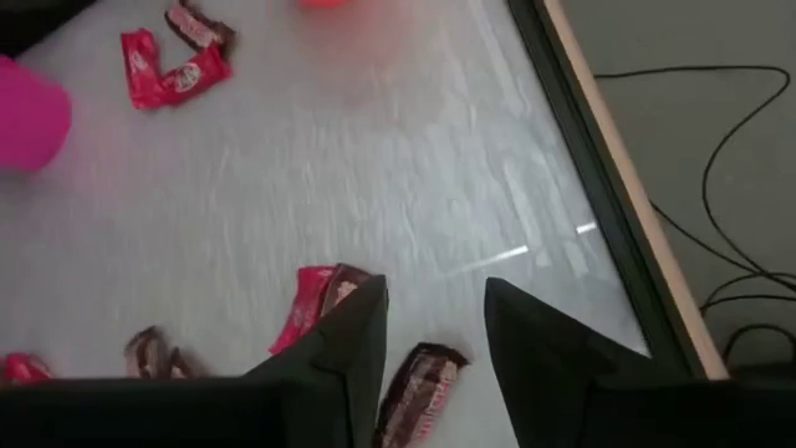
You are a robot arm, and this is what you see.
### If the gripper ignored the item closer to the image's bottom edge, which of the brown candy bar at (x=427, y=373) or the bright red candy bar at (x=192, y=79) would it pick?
the bright red candy bar

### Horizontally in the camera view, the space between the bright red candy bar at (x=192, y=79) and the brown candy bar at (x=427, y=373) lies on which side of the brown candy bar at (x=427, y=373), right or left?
left

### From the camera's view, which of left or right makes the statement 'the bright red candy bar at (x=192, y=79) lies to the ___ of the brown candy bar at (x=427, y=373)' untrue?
right

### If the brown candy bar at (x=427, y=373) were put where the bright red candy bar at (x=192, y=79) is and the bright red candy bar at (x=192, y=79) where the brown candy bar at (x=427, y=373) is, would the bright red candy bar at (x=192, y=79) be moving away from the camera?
no

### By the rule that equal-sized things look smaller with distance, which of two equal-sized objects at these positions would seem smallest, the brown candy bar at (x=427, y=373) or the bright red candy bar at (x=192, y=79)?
the bright red candy bar

